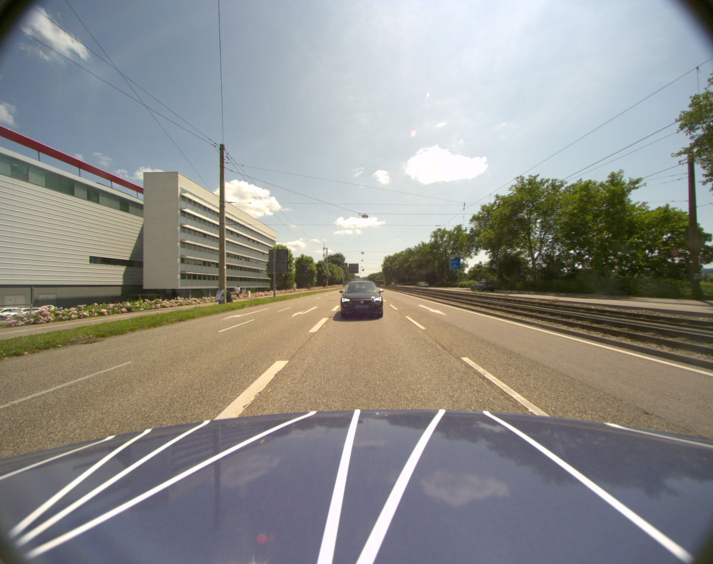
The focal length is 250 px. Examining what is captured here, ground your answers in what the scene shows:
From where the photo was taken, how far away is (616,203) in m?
25.0

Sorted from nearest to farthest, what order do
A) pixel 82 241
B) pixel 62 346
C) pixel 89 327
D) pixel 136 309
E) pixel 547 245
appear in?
pixel 62 346, pixel 89 327, pixel 136 309, pixel 547 245, pixel 82 241

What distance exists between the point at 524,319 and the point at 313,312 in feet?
34.1

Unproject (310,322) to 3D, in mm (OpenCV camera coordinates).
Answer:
(-2066, 1607, 10858)

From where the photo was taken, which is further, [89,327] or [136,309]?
[136,309]

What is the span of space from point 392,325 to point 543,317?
7.40 m

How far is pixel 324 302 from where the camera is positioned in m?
21.7

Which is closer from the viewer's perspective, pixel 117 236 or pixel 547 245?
pixel 547 245

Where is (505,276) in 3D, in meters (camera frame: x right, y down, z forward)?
(29.39, -1.64, 49.82)

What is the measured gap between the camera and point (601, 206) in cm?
2456

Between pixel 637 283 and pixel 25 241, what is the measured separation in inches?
3272

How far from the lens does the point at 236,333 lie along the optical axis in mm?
8834

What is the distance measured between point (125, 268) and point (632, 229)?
88.8m

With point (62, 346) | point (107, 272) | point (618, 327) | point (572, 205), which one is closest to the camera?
point (62, 346)

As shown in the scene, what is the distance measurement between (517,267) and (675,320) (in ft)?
125

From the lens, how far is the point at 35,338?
803 centimetres

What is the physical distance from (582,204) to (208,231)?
6977cm

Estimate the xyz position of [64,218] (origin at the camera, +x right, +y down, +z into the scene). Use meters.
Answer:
(-54.92, -12.36, 46.85)

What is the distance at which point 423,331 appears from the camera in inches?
324

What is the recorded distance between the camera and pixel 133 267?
6070cm

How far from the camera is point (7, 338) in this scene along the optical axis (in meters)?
8.11

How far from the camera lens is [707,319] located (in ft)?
30.5
